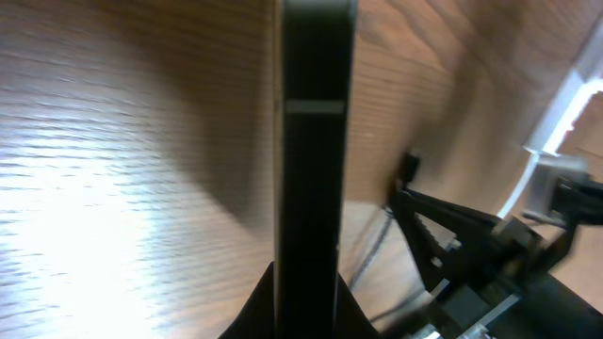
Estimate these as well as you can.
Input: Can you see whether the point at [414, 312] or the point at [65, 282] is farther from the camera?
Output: the point at [414, 312]
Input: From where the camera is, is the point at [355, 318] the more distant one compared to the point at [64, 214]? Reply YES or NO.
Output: NO
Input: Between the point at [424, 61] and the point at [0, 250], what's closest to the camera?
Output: the point at [0, 250]
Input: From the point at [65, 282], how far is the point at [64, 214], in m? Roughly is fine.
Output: 0.04 metres
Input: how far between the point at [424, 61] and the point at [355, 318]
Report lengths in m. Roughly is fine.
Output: 0.18 metres
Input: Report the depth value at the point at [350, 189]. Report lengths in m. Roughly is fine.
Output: 0.22 metres
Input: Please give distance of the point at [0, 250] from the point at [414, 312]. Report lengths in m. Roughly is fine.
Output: 0.56 metres
